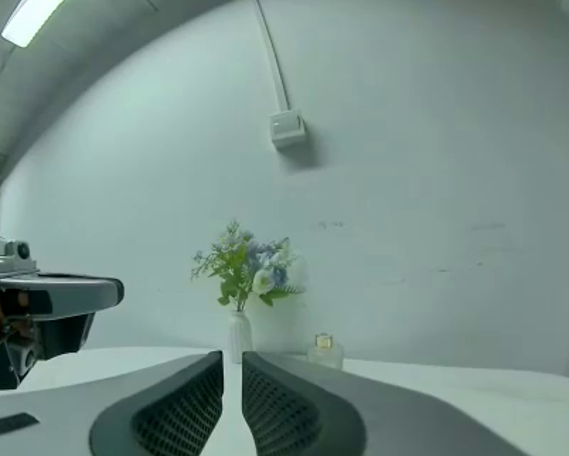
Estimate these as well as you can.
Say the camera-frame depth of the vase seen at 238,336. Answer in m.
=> About 0.467 m.
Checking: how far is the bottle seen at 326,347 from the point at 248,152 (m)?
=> Approximately 0.531 m.
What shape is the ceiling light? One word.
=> Rectangular
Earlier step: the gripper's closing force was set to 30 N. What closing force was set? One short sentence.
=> The closing force was set to 30 N.
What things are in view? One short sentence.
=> There is a vase of flowers, a small glass bottle, a white table, a wall switch, a ceiling light, gripper jaws and part of another device.
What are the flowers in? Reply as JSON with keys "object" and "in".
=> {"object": "flowers", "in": "white vase"}
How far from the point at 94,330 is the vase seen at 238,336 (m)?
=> My estimate is 0.776 m.
